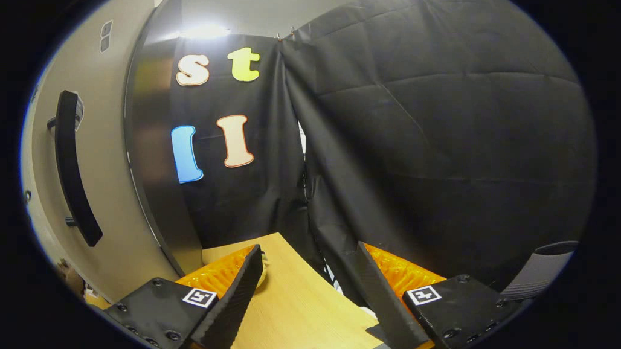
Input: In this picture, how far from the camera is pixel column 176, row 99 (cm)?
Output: 70 cm
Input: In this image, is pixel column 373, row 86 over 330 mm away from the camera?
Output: yes
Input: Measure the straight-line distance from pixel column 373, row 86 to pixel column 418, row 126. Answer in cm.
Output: 24 cm
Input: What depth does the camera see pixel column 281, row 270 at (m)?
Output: 0.60 m
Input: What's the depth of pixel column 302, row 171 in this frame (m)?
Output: 1.08 m
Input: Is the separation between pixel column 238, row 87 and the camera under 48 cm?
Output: no
